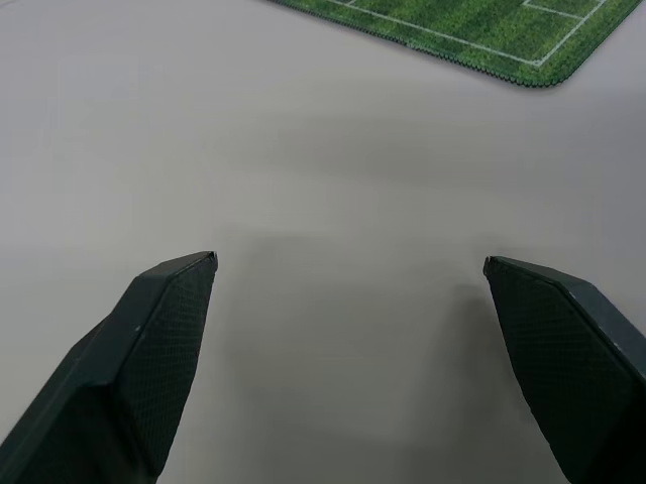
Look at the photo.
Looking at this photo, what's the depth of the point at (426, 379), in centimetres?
9.8 centimetres
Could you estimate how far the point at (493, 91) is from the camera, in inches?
6.5 inches
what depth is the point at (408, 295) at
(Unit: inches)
4.3 inches
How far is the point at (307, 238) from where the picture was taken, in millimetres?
124 millimetres
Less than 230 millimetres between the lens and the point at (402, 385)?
Yep
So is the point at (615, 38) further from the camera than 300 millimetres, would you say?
Nope
